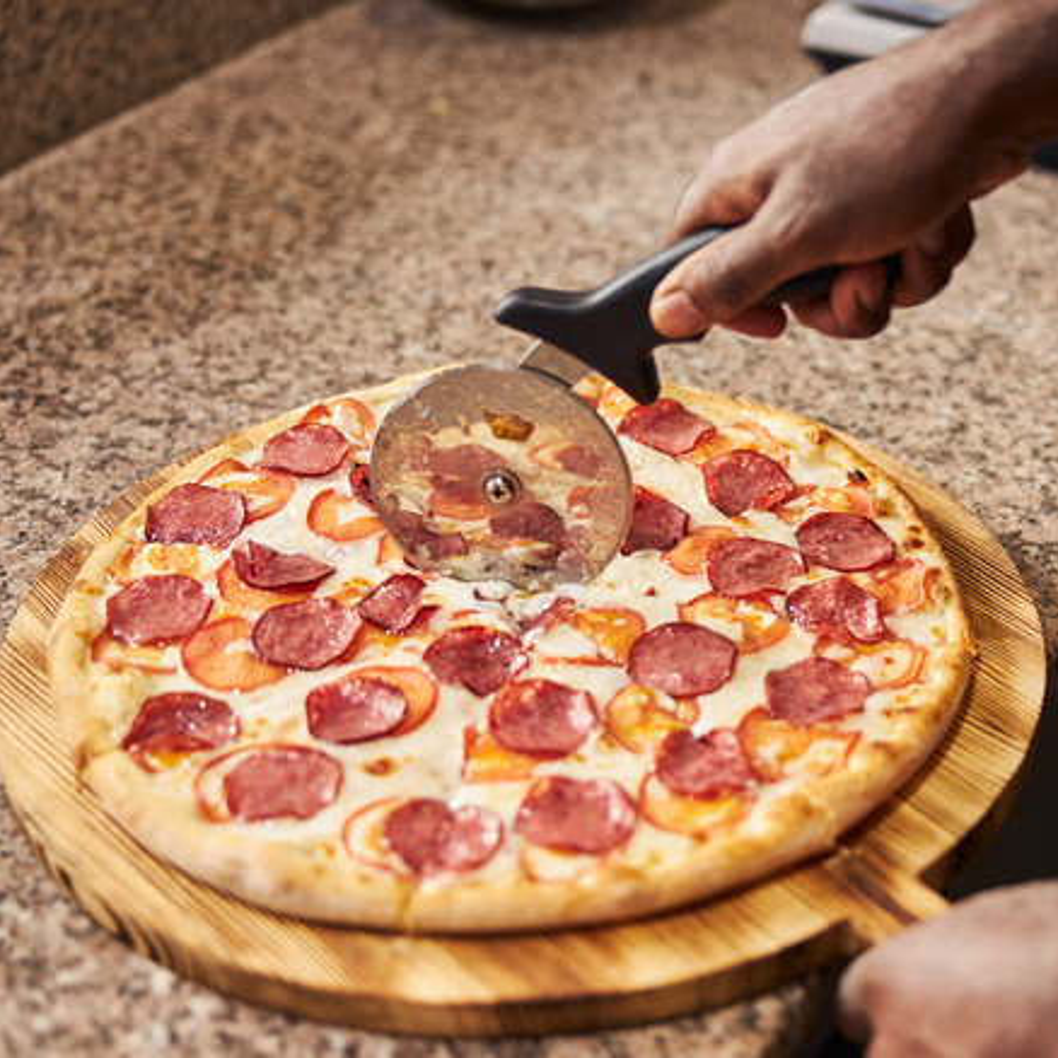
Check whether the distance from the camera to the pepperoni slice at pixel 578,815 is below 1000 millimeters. yes
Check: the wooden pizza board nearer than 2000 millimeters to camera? yes
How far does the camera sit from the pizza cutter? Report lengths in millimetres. The camera is 823 millimeters from the pizza cutter.
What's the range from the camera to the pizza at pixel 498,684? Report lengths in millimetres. 795 millimeters, roughly.
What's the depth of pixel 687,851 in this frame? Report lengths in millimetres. About 725 millimeters from the camera.
